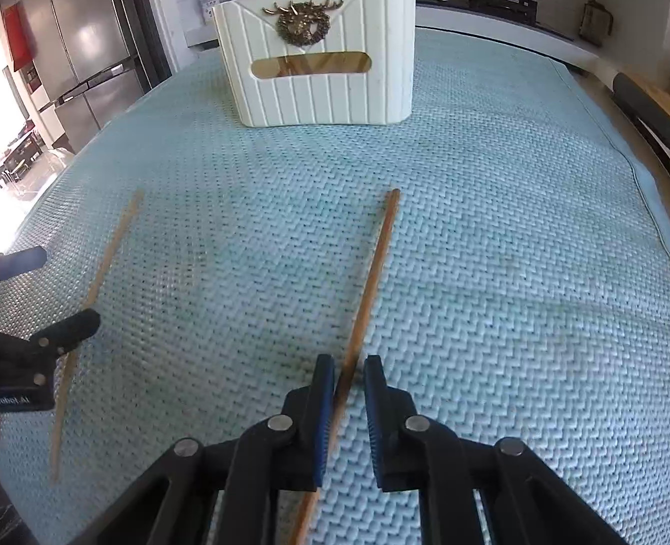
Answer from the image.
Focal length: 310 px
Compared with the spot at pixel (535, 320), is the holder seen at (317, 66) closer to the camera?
Nope.
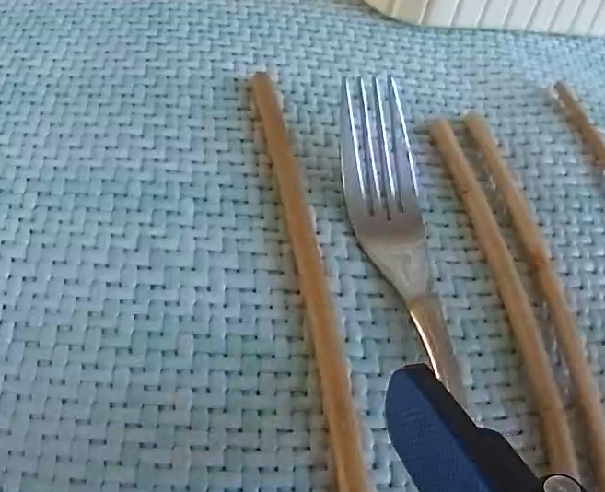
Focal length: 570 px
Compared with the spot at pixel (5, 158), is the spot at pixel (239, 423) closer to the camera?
Yep.
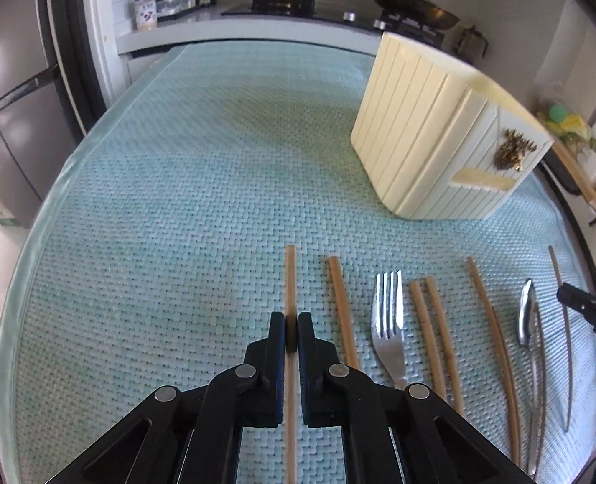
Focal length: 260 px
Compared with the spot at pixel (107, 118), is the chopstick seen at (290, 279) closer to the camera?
Yep.
